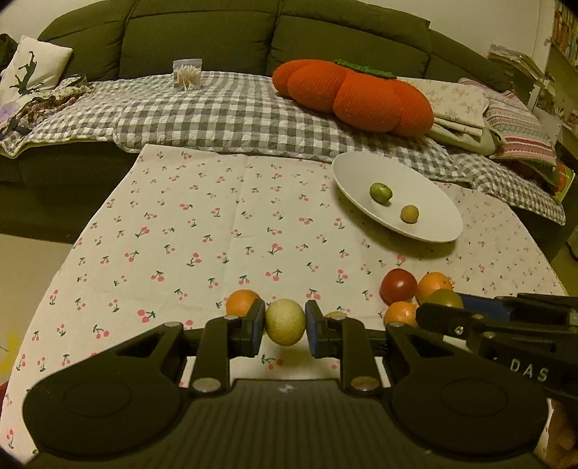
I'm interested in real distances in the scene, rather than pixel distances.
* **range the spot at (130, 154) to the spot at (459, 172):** 0.663 m
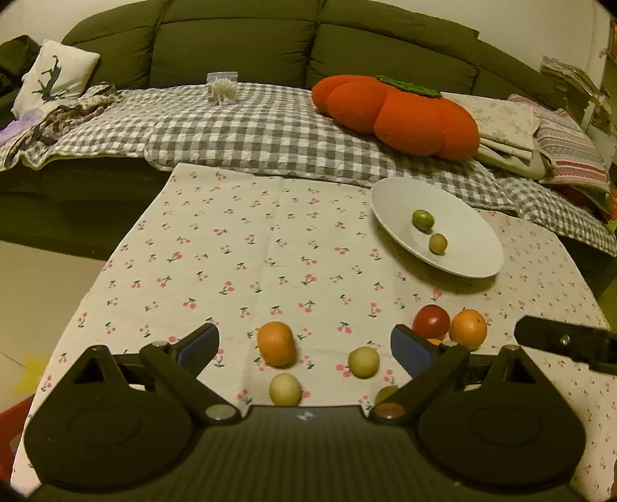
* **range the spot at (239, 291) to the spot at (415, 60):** 0.945 m
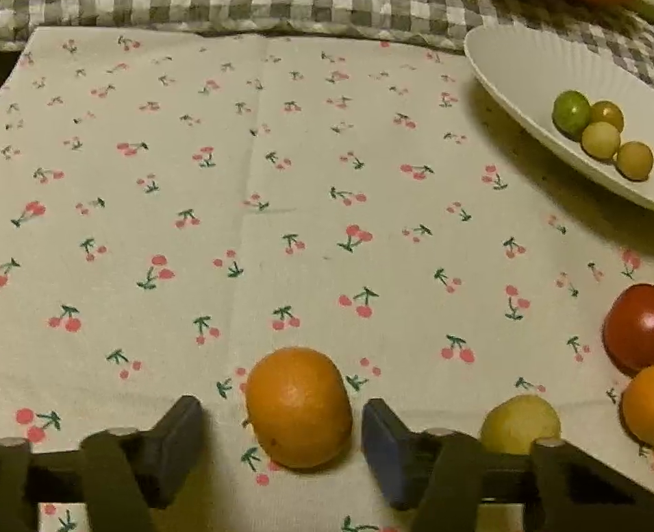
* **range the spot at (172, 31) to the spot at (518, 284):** 0.302 m
